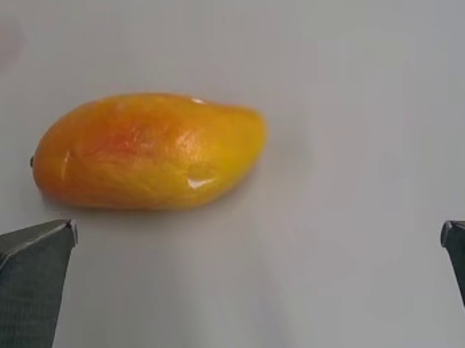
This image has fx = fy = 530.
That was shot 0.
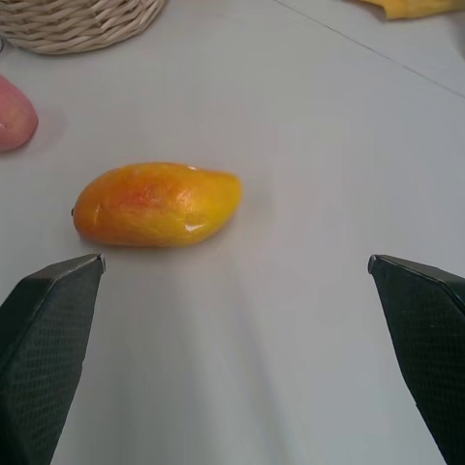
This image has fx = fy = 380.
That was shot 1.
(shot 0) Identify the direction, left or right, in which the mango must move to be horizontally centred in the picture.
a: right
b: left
a
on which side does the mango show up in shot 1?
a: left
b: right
a
